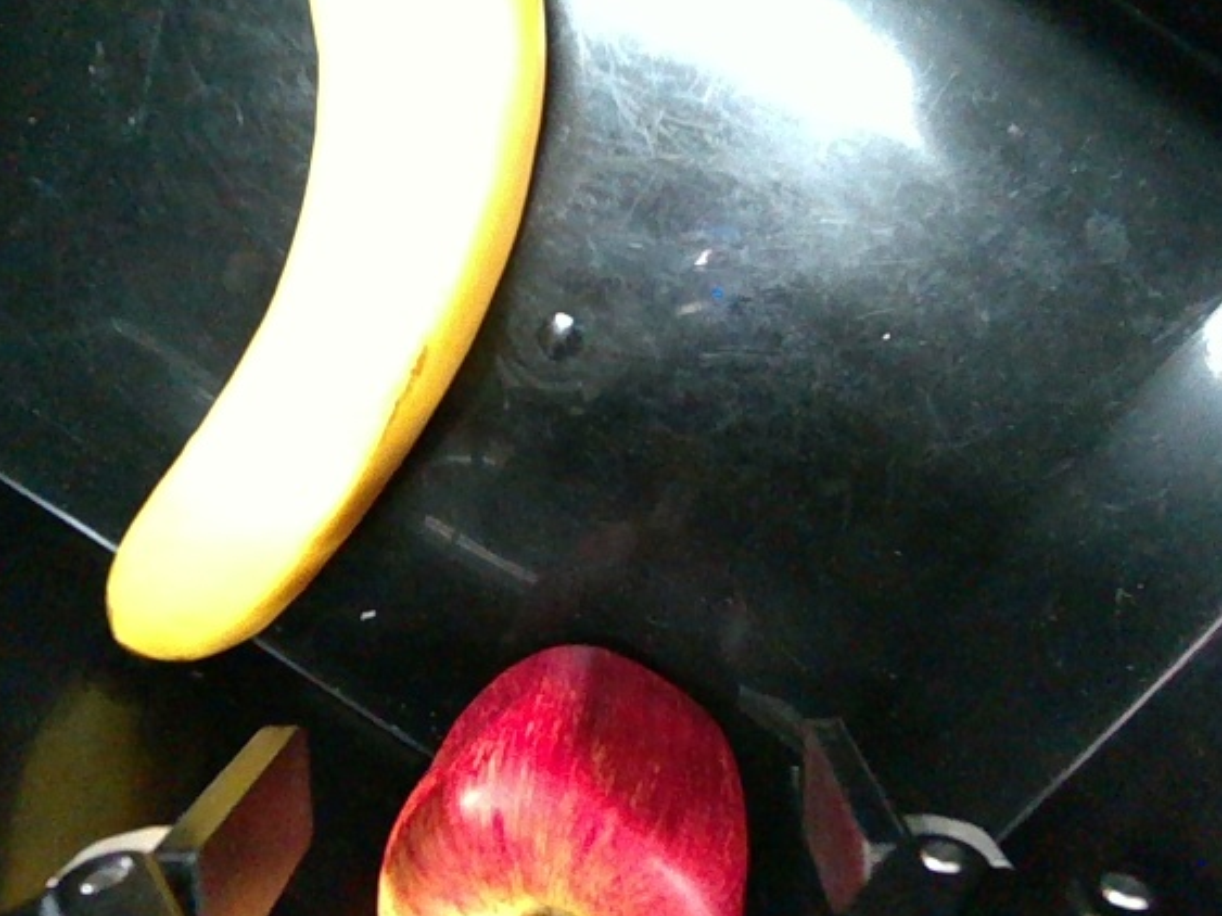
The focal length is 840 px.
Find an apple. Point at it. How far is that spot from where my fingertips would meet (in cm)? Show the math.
Where the fingertips would meet: at (561, 742), depth ≈ 16.4 cm
Apple: at (576, 806), depth ≈ 14.4 cm
Ahead = object depth - fingertip depth = 14.4 - 16.4 = -2.0 cm
Right of the fingertips ≈ 0.4 cm
Down from the fingertips ≈ 0.3 cm
Distance = √(ahead² + right² + down²) = √((-2.0)² + 0.4² + 0.3²) = 2.1 cm
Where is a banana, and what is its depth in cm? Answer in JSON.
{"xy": [426, 3], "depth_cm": 13.6}
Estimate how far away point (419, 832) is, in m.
0.150
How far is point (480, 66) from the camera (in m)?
0.139
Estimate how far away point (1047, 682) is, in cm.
18.6
